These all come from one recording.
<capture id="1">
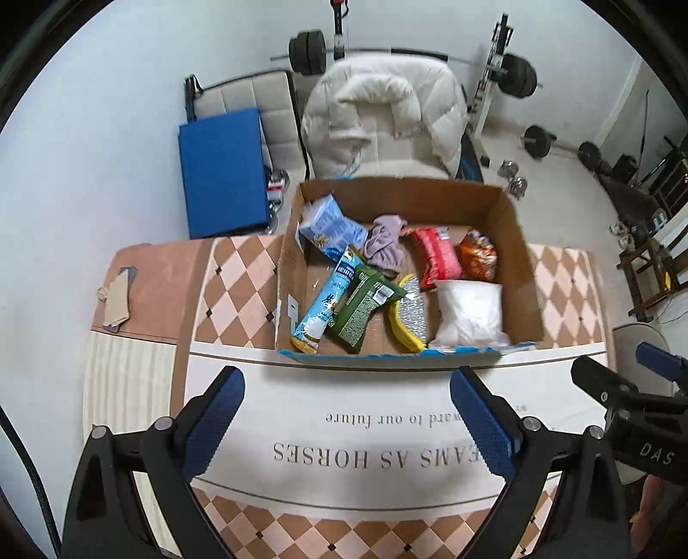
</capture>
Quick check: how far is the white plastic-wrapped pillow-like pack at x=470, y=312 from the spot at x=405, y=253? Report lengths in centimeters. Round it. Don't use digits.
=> Seventeen centimetres.
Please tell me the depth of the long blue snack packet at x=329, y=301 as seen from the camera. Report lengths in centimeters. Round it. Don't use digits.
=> Forty centimetres.
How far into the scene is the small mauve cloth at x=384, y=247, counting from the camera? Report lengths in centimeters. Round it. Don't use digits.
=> Forty-three centimetres.
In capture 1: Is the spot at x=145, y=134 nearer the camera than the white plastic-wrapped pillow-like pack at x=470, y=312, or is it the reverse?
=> The white plastic-wrapped pillow-like pack at x=470, y=312.
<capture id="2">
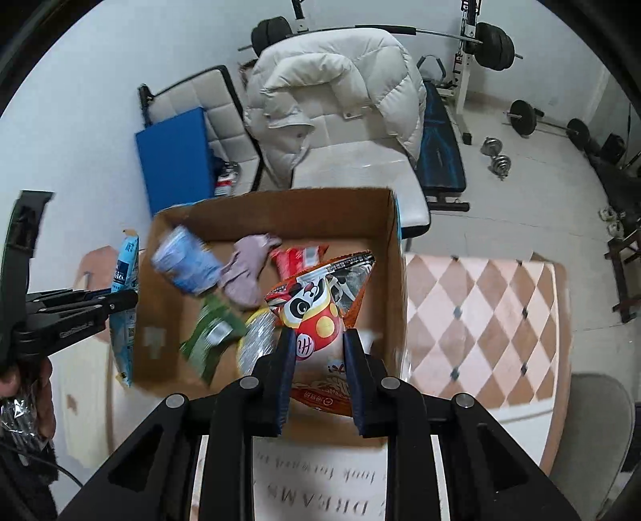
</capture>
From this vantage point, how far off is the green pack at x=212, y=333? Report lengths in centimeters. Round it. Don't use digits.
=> Thirty-one centimetres.
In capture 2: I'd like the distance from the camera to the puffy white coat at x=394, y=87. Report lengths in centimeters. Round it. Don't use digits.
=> Sixty centimetres.
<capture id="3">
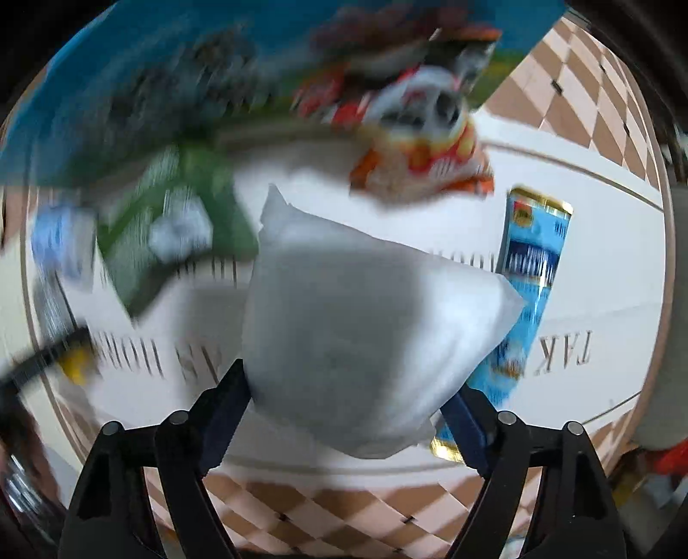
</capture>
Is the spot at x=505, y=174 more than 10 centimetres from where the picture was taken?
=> Yes.
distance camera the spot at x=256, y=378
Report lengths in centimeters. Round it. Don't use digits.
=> Eleven centimetres.
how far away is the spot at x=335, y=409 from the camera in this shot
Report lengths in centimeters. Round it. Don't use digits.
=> Ten centimetres.
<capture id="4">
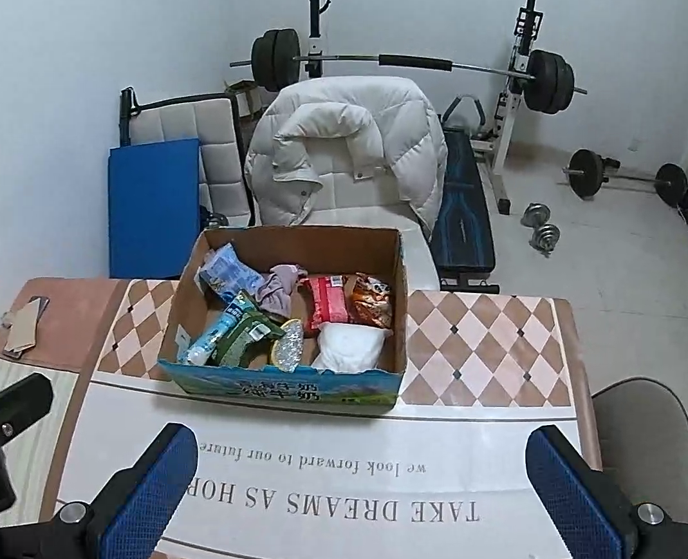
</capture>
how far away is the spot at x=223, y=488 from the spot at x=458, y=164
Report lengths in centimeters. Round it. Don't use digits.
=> One hundred ninety-three centimetres.
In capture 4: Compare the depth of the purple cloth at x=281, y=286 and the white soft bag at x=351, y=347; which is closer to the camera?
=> The white soft bag.
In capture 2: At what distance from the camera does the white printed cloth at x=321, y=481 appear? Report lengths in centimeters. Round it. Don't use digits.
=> Twenty-six centimetres.
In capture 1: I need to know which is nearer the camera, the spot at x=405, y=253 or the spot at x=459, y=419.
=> The spot at x=459, y=419.
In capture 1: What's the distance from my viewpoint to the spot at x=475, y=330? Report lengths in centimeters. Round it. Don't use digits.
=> Thirty-five centimetres.
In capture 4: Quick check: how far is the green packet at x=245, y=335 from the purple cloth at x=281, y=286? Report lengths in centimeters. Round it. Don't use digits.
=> Twelve centimetres.
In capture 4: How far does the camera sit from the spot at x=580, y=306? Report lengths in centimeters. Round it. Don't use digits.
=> One hundred sixty centimetres.
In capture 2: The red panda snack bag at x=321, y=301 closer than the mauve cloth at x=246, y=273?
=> Yes.
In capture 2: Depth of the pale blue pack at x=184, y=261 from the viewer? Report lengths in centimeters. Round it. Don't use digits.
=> Thirty-four centimetres.
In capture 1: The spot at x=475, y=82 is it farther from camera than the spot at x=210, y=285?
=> Yes.
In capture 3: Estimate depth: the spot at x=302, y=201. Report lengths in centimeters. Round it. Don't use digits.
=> Eighteen centimetres.
